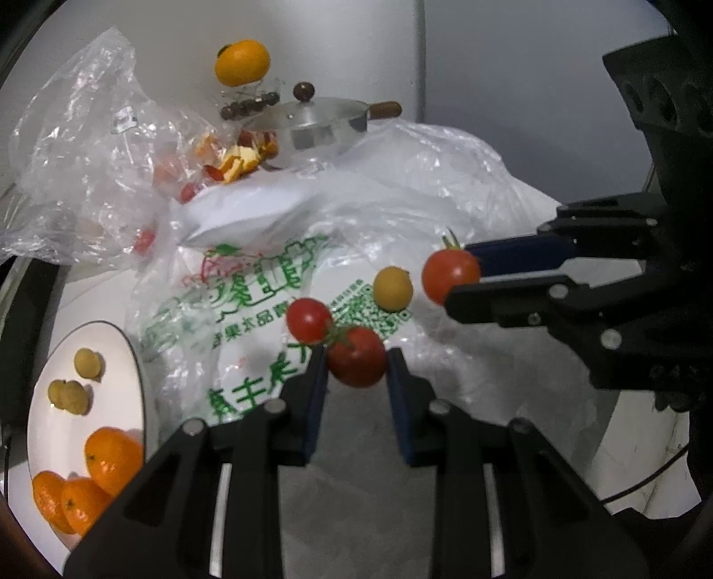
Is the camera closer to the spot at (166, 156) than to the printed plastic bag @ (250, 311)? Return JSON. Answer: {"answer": false}
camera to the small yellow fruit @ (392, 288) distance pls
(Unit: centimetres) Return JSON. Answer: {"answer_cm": 15}
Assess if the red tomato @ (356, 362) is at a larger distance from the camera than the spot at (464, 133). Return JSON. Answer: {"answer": false}
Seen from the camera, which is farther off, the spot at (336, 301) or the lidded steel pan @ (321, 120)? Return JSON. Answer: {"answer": "lidded steel pan @ (321, 120)"}
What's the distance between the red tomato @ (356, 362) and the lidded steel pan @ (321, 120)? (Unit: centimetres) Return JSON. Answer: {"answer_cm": 30}
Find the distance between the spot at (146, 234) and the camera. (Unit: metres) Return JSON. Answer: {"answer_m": 0.21}
